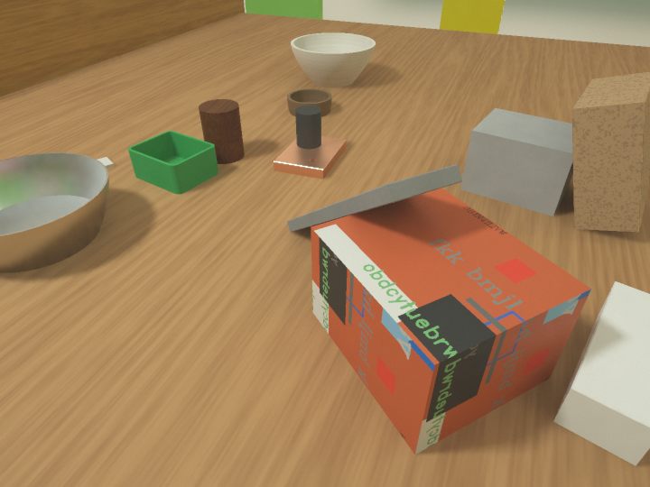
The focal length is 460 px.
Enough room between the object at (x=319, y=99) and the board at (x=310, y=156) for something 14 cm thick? No.
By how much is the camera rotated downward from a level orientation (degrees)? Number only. 37
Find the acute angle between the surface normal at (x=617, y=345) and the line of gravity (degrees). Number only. 0
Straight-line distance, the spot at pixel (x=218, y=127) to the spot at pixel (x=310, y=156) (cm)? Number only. 9
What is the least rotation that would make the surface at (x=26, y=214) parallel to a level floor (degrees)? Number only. 0
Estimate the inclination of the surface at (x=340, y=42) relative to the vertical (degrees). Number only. 21
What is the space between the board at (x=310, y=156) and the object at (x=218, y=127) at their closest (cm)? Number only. 4
